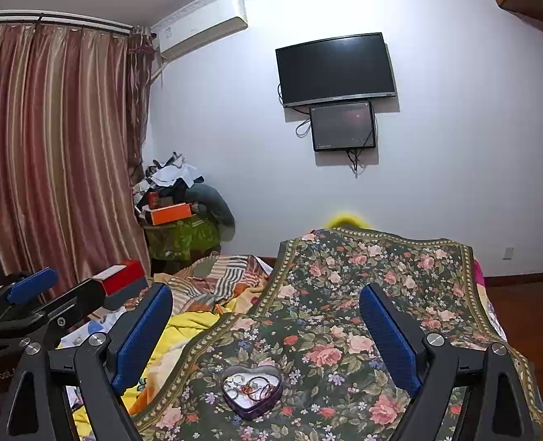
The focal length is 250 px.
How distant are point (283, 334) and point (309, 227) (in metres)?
1.318

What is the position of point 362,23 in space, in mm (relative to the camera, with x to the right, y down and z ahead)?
(604, -1274, 1202)

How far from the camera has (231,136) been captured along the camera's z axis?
5.907 feet

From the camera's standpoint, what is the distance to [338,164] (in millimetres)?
1554

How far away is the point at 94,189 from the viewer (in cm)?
153.6

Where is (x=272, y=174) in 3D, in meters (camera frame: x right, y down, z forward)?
(0.011, -0.321, 1.751)

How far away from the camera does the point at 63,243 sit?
1281mm

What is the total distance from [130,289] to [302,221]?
1185 millimetres

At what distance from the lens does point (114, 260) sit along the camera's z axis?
63.82 inches

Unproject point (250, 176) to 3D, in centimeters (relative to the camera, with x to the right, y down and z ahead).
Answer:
(-15.0, -31.7, 182.3)

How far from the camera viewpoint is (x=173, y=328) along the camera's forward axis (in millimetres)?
593

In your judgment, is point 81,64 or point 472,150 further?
point 81,64

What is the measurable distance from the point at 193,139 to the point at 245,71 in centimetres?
69.4

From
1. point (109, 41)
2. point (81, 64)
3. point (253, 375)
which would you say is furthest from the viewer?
point (109, 41)

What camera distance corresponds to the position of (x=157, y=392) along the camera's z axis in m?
0.379

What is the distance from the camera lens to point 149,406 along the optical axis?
0.343 meters

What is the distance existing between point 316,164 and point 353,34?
0.943 m

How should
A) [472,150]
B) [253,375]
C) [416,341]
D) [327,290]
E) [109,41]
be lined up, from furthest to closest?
[109,41]
[472,150]
[327,290]
[253,375]
[416,341]

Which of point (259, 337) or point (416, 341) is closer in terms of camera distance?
point (416, 341)

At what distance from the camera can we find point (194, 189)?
171.6cm

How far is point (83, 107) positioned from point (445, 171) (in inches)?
100.68

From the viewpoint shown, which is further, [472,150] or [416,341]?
[472,150]

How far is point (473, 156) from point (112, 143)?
254.5cm
